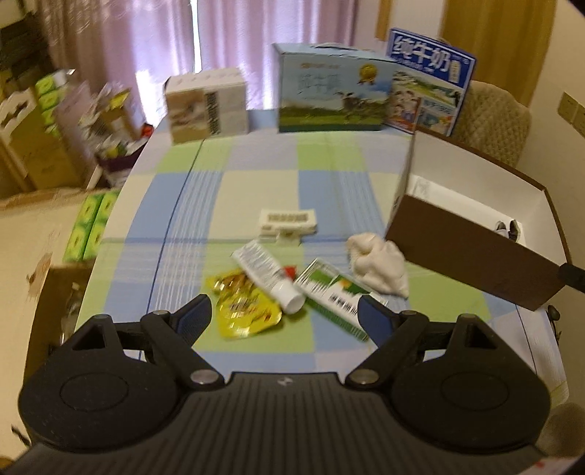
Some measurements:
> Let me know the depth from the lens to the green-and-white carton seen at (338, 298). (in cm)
32.1 cm.
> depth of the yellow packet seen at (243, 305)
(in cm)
32.6 cm.
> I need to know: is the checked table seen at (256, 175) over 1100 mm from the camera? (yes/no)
No.
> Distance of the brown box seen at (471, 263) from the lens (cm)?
33.2 cm.
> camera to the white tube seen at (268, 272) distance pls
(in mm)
343 mm.
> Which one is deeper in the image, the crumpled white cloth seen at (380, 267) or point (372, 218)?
Point (372, 218).
